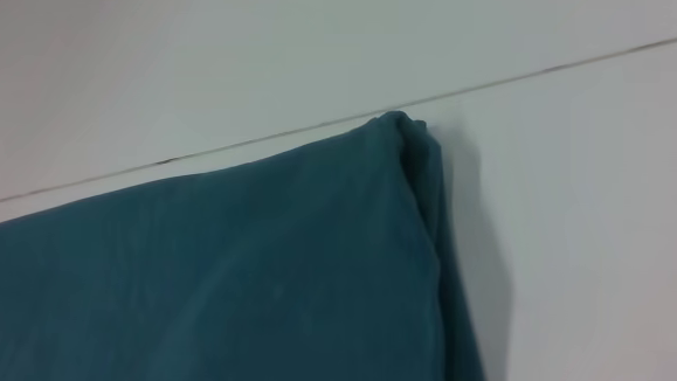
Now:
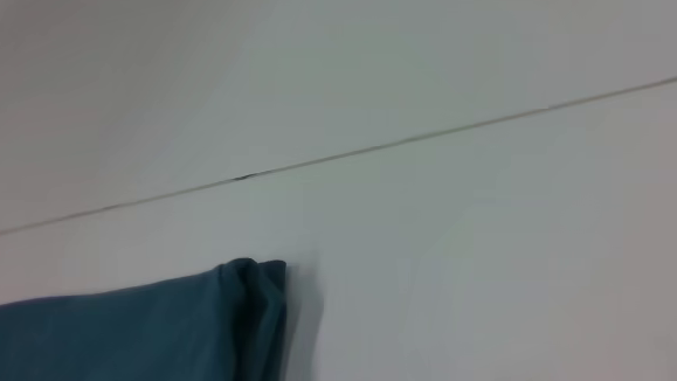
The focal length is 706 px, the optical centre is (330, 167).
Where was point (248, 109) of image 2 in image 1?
[172, 95]
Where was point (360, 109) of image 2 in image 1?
[277, 96]
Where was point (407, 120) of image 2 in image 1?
[319, 107]
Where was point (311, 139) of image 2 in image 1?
[230, 125]
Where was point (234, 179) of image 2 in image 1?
[156, 163]
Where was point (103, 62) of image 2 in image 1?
[34, 49]
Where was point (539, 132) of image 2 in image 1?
[435, 118]
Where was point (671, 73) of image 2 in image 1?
[553, 63]
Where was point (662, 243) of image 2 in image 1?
[531, 218]
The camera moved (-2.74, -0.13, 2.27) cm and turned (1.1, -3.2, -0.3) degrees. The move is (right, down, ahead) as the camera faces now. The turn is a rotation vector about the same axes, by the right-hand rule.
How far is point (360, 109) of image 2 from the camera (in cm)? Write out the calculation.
In image 1: (277, 96)
Lens distortion: small
With the camera's turn undone = (277, 96) rotated by (-1.1, 3.2, 0.3) degrees = (317, 110)
Disparity in x = 317 - 360 = -43 px
Pixels from centre = 317 - 330 = -13 px
Depth = (focal length * move right - pixels from centre * move ahead) / disparity = (706 * (-2.74) - (-13) * 2.27) / (-43) = (-1934.44 - (-29.51)) / (-43) = -1904.93 / (-43) = 44.3 cm
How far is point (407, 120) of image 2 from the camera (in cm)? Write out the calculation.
In image 1: (319, 107)
Lens distortion: small
With the camera's turn undone = (319, 107) rotated by (-1.1, 3.2, 0.3) degrees = (359, 121)
Disparity in x = 359 - 407 = -48 px
Pixels from centre = 359 - 330 = 29 px
Depth = (focal length * move right - pixels from centre * move ahead) / disparity = (706 * (-2.74) - 29 * 2.27) / (-48) = (-1934.44 - 65.83) / (-48) = -2000.27 / (-48) = 41.7 cm
